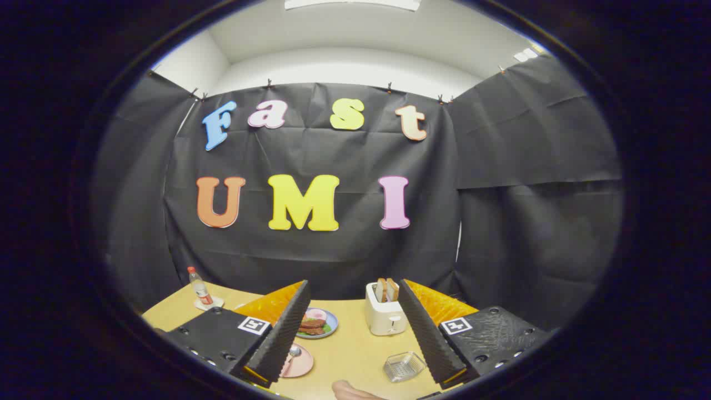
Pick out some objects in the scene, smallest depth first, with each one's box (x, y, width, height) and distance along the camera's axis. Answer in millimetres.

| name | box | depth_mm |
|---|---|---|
| white toaster | [365, 282, 43, 54] | 417 |
| bread slice | [386, 278, 13, 24] | 527 |
| bread slice | [375, 278, 12, 24] | 548 |
| yellow letter | [268, 174, 71, 57] | 852 |
| yellow letter | [330, 98, 34, 32] | 921 |
| orange letter | [395, 105, 32, 36] | 977 |

